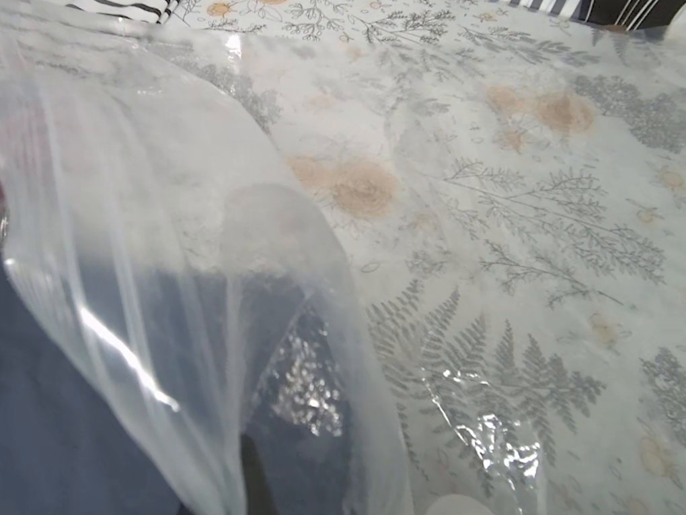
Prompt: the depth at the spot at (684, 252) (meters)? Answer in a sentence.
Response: The camera is separated from the spot at (684, 252) by 0.345 meters.

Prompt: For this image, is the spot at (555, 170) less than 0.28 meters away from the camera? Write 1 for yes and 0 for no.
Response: 0

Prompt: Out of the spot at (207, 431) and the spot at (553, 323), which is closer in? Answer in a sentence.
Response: Comparing the spot at (207, 431) with the spot at (553, 323), the nearer to the camera is the spot at (207, 431).

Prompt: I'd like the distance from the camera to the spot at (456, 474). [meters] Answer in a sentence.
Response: The spot at (456, 474) lies at roughly 0.254 meters from the camera.

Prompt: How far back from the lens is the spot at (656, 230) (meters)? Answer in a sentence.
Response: In camera coordinates, the spot at (656, 230) has a depth of 0.349 meters.

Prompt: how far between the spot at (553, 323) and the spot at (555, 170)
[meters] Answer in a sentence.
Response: In the real scene, the spot at (553, 323) and the spot at (555, 170) are separated by 0.110 meters, point to point.

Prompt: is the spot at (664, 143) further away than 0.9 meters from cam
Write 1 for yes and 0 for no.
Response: 0

